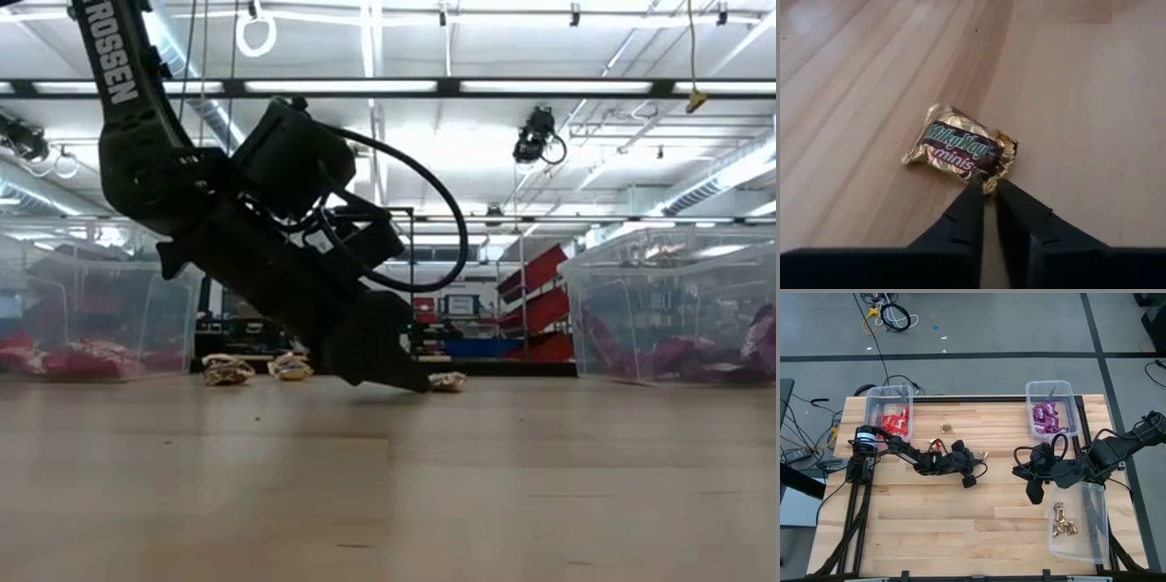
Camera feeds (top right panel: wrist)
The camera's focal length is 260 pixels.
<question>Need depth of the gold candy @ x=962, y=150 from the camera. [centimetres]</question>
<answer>11.2cm.</answer>
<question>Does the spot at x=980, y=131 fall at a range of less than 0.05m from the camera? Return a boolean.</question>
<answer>False</answer>
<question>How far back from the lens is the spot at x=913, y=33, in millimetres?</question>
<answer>194mm.</answer>
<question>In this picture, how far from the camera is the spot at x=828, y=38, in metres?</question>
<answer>0.206m.</answer>
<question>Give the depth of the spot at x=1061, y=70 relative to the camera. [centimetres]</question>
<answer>15.0cm.</answer>
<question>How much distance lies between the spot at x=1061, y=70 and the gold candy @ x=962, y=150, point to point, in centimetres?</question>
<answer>8.0cm.</answer>
